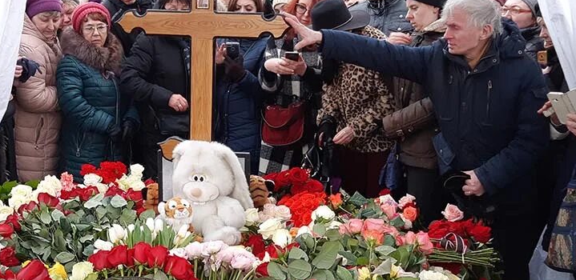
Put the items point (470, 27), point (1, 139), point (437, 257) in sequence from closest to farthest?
point (437, 257) → point (470, 27) → point (1, 139)

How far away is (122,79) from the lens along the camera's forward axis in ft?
15.0

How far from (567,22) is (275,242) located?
5.74 ft

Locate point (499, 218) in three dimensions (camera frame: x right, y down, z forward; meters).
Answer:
(0.99, 0.37, 3.90)

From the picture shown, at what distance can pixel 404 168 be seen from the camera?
4.18 meters

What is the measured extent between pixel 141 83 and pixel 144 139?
44 centimetres

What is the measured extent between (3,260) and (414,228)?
1.58m

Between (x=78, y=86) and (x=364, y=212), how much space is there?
209 cm

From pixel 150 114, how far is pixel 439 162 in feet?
5.82

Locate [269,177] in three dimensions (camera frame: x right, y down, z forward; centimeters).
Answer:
(-8, 17, 370)

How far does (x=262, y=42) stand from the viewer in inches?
193

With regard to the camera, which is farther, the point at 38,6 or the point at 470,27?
the point at 38,6

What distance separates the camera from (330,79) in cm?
436

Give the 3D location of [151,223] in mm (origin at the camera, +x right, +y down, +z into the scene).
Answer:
(-439, 270, 2593)

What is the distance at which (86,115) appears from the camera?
15.0 feet

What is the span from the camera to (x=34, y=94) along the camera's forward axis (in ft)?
14.8

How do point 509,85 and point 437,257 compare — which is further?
point 509,85

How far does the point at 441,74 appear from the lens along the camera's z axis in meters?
3.72

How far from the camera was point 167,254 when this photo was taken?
2.18 meters

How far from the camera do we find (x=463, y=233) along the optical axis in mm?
3037

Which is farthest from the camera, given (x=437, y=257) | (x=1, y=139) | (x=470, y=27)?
(x=1, y=139)

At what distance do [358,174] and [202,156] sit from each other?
1.84 m
